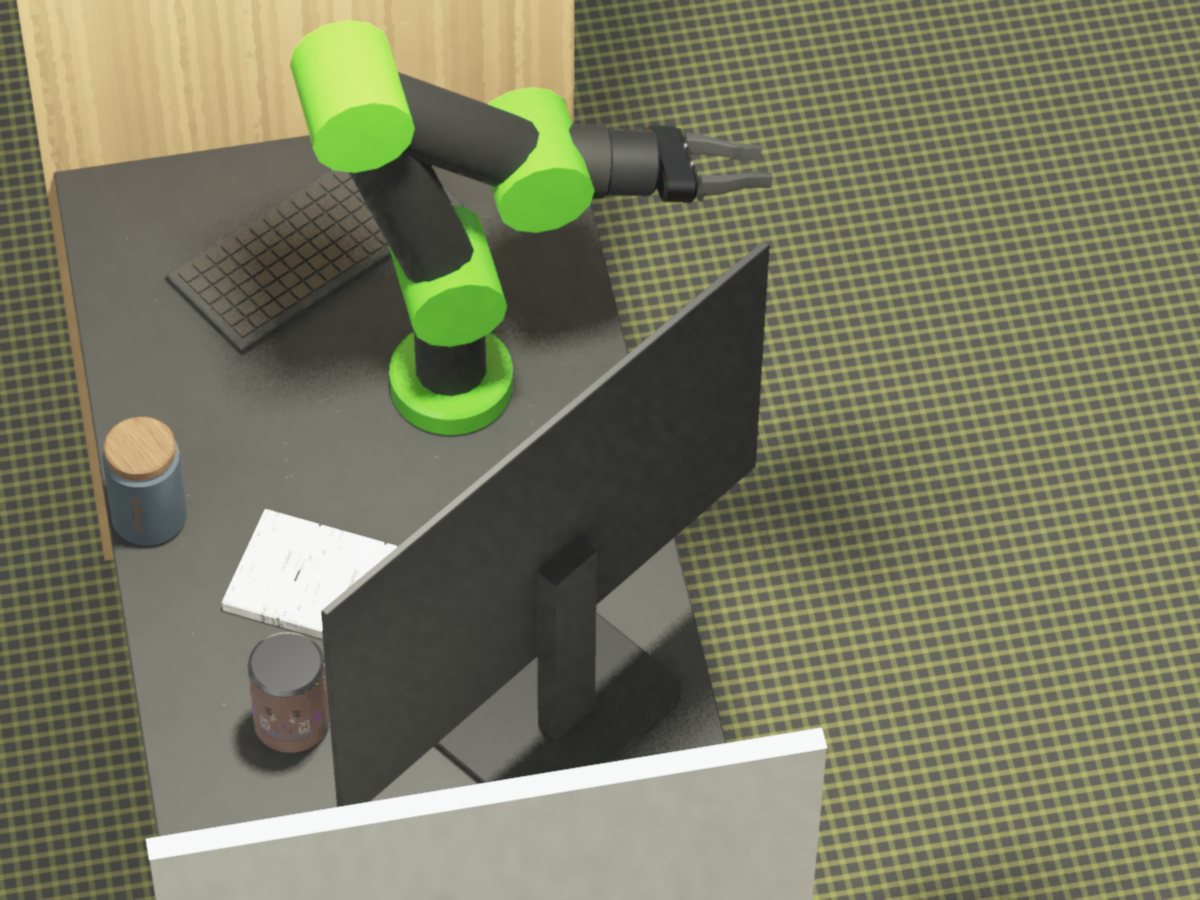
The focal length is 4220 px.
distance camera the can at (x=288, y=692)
403 centimeters
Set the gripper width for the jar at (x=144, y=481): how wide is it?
7 centimeters
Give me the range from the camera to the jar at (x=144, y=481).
417 centimeters
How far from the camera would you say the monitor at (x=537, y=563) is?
391 centimeters
